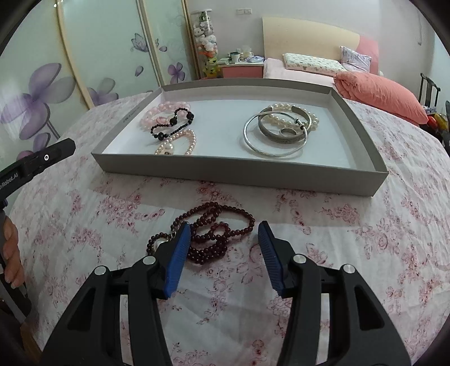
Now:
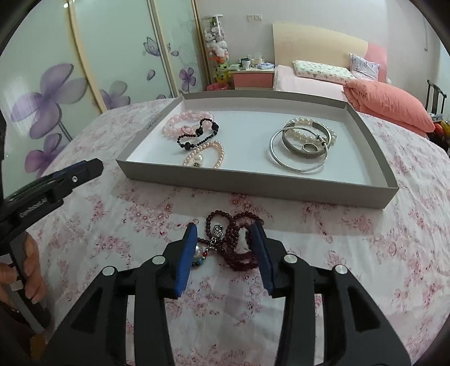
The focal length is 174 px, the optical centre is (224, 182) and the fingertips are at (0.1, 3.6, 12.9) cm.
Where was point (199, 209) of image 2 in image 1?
[166, 199]
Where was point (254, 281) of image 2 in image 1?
[219, 275]
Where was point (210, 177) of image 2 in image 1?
[178, 165]
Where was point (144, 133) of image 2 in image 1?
[120, 126]
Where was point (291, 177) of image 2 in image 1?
[264, 162]
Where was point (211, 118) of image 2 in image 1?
[187, 108]
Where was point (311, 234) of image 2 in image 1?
[285, 225]
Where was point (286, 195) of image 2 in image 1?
[256, 181]
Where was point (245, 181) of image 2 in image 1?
[213, 167]
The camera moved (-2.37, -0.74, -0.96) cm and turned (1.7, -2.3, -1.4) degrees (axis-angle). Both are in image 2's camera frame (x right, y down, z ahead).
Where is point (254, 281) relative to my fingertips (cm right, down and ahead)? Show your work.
In image 1: (219, 275)
Lens distortion: too large to triangulate
Estimated depth ≈ 11.5 cm
Right of the camera ≈ 2.3 cm
Down from the camera ≈ 7.4 cm
Offset = (right, down, depth) − fingertips = (2.3, 7.4, 11.5) − (0.1, 3.6, 12.9) = (2.2, 3.8, -1.4) cm
If I closed now, would that point be between the fingertips? no
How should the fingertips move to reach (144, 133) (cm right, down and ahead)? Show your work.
In image 1: (120, 126)
Lens distortion: too large to triangulate
Estimated depth ≈ 23.4 cm
Right of the camera ≈ -12.1 cm
Down from the camera ≈ -7.4 cm
Offset = (right, down, depth) − fingertips = (-12.1, -7.4, 23.4) − (0.1, 3.6, 12.9) = (-12.2, -11.0, 10.5) cm
If I closed now, would that point be between the fingertips? no
